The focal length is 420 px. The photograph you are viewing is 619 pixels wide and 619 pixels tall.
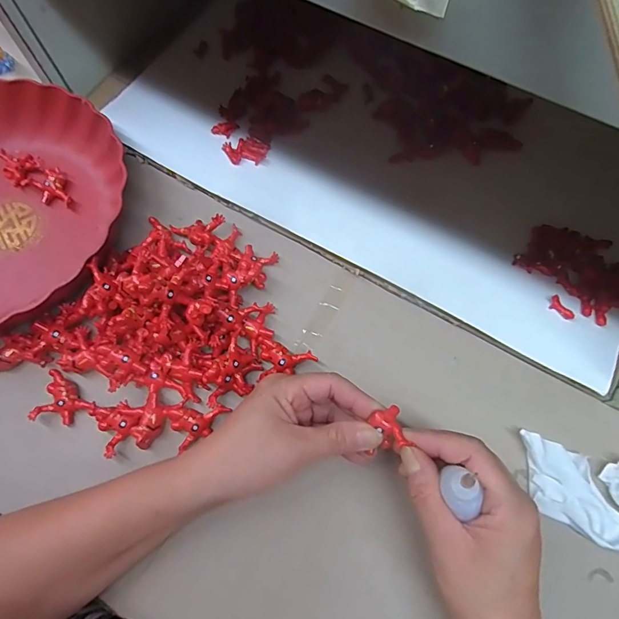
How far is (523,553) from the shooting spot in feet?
0.747

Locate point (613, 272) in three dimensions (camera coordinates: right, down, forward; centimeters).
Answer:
(25.9, -3.2, 35.7)

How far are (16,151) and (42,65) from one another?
9.7cm

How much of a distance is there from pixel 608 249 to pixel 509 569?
11.11 inches

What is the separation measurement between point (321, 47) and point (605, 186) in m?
0.308

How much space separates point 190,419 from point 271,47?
1.250ft

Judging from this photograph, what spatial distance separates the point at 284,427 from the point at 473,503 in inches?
4.67

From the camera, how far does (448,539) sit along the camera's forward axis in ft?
0.794

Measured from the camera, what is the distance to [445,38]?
16.1cm

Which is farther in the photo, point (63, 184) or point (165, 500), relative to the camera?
point (63, 184)

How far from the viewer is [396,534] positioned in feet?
0.995

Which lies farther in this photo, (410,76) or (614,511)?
(410,76)

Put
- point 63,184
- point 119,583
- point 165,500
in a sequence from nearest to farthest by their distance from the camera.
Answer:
point 165,500 < point 119,583 < point 63,184

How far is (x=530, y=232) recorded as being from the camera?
14.82 inches

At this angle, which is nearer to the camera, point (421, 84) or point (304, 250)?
point (304, 250)

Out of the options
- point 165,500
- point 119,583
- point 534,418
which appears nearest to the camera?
point 165,500

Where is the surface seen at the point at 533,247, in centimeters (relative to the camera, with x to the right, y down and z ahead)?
(19.4, -5.4, 36.4)

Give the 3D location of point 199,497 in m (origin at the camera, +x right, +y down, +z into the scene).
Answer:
(-0.067, 0.115, 0.256)

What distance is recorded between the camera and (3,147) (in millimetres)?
412

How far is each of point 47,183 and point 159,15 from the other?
221mm

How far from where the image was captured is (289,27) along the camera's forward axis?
1.435ft

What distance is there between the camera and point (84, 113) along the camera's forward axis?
384 mm

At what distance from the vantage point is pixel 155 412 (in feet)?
1.039
